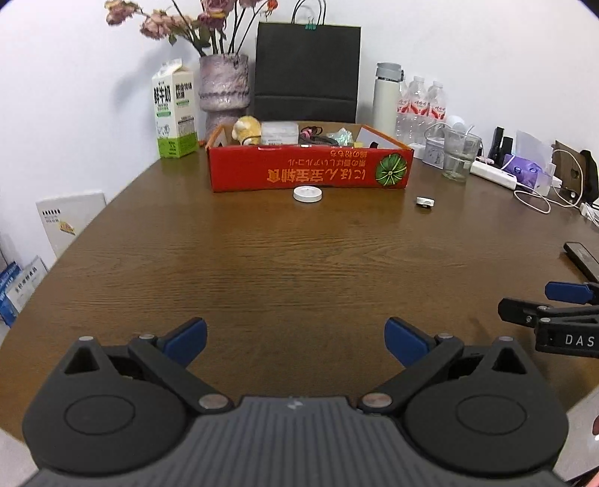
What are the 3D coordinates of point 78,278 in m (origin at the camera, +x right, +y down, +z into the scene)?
(-0.236, 0.030, 0.236)

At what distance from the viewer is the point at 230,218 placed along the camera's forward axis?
0.34 m

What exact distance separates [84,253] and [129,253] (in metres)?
0.07

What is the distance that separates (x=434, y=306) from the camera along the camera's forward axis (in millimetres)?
225

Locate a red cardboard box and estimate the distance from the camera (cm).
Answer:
(311, 172), 40.7 cm

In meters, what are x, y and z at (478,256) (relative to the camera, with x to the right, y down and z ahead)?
(0.224, 0.007, 0.292)

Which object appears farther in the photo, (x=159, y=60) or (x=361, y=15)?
(x=159, y=60)

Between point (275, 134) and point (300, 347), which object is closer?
point (300, 347)

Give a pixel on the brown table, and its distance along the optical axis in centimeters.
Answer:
[300,262], 27.1 centimeters

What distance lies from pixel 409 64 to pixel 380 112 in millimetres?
243

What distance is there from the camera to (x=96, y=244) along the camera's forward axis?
0.944ft

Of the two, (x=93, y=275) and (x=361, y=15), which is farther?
(x=361, y=15)

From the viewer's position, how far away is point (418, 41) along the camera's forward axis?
23.06 inches

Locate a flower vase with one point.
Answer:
(224, 90)

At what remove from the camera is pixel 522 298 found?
0.23 metres

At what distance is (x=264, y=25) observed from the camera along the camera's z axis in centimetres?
50.0

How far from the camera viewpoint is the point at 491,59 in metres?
0.58

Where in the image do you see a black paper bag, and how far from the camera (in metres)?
[307,71], 0.568 metres

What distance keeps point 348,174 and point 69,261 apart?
16.19 inches

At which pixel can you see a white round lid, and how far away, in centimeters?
(307, 194), 38.7 centimeters

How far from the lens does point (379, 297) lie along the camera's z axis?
0.23m

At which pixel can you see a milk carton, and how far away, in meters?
(175, 112), 0.514 meters

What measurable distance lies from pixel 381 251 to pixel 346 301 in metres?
0.09
